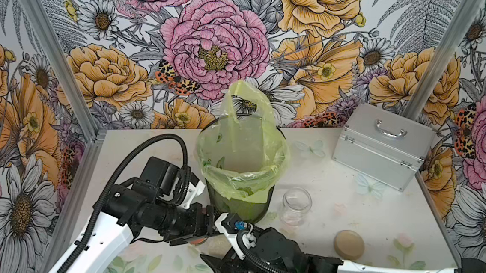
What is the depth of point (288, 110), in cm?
120.8
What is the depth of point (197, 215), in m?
0.64
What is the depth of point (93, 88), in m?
1.13
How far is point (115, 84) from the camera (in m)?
1.11
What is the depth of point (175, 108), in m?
1.20
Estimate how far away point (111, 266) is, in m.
0.90
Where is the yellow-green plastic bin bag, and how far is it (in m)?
(243, 152), 0.987 m
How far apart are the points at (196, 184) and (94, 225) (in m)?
0.27
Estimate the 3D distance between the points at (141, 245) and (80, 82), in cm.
59.5
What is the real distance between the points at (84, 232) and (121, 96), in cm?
77.2
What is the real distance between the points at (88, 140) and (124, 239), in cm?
88.2
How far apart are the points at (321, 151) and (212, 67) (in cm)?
48.7
